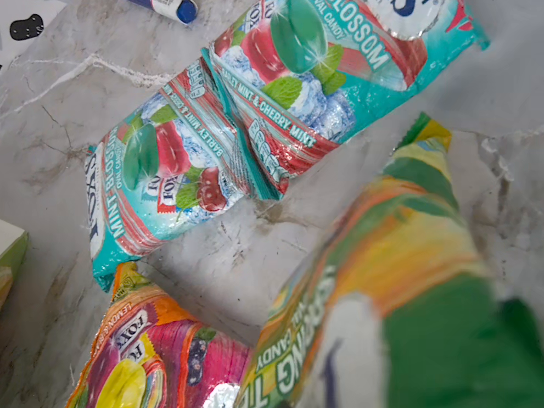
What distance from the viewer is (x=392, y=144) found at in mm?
211

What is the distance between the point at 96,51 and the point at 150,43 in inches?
3.38

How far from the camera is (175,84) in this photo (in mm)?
302

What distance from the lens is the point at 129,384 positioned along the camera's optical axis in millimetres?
235

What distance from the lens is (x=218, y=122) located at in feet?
0.89

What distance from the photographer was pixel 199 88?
0.29 metres

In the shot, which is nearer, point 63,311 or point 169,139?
point 169,139

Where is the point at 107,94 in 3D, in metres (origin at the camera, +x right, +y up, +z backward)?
(-0.158, 0.100, -0.384)

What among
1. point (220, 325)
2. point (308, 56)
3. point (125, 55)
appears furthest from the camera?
point (125, 55)

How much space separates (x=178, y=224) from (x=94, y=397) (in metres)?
0.11

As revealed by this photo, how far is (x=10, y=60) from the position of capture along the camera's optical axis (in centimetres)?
55.8

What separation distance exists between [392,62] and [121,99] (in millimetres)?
275

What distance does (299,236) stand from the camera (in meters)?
0.23

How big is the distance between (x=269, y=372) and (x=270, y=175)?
0.13 metres

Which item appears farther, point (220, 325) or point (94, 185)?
point (94, 185)

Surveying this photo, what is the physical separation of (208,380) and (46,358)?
20.7 centimetres

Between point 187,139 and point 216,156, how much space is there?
0.03 metres

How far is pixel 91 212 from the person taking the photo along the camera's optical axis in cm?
30.2

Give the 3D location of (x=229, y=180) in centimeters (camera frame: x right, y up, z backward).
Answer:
(-2.6, 1.4, -24.7)

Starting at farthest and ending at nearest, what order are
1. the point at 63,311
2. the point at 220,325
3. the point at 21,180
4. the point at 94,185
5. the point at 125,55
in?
1. the point at 21,180
2. the point at 125,55
3. the point at 63,311
4. the point at 94,185
5. the point at 220,325

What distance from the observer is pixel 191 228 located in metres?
0.26

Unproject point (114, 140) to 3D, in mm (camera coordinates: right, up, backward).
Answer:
(-123, 46, -309)

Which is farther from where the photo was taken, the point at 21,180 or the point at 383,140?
the point at 21,180
